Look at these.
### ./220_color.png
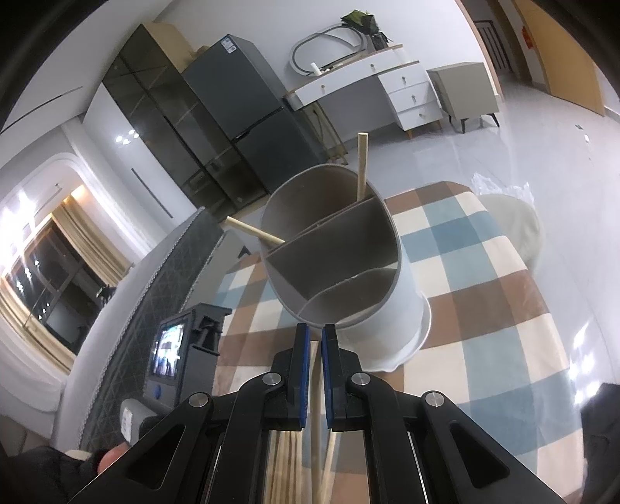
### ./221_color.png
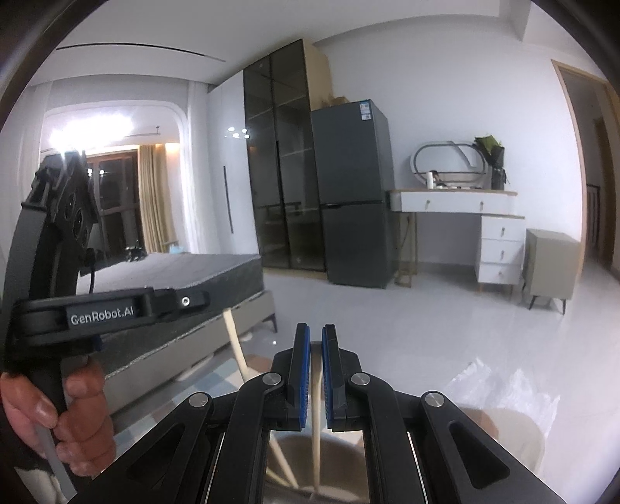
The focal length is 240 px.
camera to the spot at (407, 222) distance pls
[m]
1.93 meters
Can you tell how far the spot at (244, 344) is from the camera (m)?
1.18 meters
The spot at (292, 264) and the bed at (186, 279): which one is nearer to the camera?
the bed at (186, 279)
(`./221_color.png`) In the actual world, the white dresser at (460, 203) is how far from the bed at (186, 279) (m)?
1.60 meters
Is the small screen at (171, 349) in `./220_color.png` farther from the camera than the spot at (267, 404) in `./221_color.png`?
yes
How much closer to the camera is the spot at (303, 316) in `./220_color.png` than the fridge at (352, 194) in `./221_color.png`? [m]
1.42 meters
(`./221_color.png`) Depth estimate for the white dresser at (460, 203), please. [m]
1.29 meters
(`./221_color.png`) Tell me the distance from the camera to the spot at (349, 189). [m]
1.60 meters
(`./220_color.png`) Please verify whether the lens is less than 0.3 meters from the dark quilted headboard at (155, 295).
no
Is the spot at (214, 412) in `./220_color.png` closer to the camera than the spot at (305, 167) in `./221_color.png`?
yes
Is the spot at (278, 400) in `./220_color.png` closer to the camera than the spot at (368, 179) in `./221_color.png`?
yes
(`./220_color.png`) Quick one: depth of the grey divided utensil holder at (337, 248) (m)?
0.20 meters
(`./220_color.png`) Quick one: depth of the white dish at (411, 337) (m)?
0.20 meters
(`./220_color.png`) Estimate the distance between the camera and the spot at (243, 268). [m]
0.56 meters
